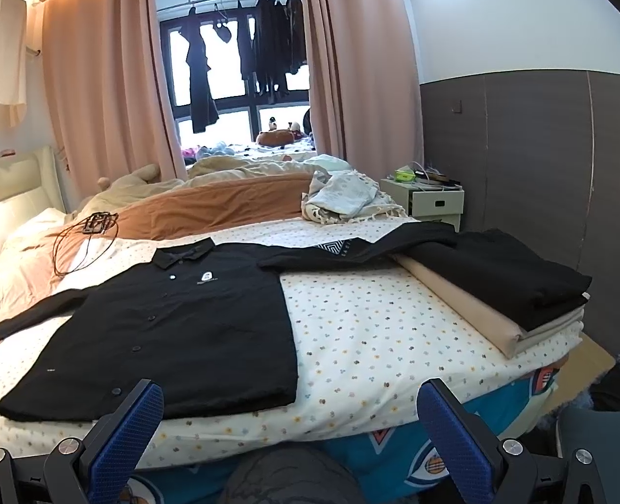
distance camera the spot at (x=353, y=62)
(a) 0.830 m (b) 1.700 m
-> b
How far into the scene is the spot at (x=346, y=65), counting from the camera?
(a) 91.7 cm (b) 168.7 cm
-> b
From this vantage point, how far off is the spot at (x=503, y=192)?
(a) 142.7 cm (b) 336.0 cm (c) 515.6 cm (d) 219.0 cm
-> a
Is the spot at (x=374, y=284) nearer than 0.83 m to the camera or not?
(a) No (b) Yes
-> b
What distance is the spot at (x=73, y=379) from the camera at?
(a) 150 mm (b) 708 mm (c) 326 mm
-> c
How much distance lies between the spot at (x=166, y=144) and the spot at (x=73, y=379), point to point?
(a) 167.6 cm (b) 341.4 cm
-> a
